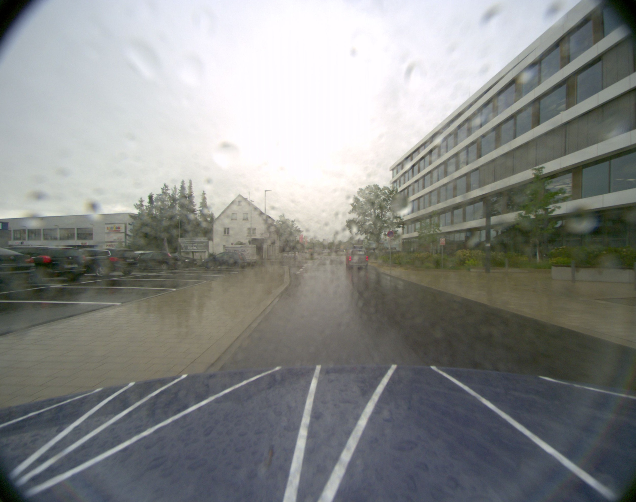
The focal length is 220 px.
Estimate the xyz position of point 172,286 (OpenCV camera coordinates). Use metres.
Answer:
(-6.52, 1.49, 9.95)

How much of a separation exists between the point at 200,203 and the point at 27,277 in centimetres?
3736

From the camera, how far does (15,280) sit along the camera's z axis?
7.98m

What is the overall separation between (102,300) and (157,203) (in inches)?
1884

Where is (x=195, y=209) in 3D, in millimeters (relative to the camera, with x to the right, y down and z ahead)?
(-24058, -8538, 43446)

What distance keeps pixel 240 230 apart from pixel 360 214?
22046 mm

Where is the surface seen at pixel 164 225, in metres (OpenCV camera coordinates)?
(-32.10, -5.89, 46.21)

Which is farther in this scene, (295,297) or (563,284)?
(563,284)

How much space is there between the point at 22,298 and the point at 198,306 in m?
5.81

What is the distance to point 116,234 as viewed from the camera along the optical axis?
53.1 meters

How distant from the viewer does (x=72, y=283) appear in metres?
10.5

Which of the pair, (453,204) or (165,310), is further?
(453,204)

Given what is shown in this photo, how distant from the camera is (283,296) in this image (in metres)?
8.88

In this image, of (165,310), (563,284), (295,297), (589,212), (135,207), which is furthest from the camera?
(135,207)

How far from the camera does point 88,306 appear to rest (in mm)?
6417

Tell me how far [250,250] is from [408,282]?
49.3 feet

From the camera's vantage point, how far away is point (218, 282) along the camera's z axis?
38.5ft

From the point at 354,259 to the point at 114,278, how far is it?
17032mm

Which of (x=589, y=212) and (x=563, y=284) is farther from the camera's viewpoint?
(x=589, y=212)

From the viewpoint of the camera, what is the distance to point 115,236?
174ft

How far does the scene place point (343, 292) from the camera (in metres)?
9.44

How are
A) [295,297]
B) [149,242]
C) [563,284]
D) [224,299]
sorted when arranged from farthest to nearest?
[149,242] → [563,284] → [295,297] → [224,299]

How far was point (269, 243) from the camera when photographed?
4247cm
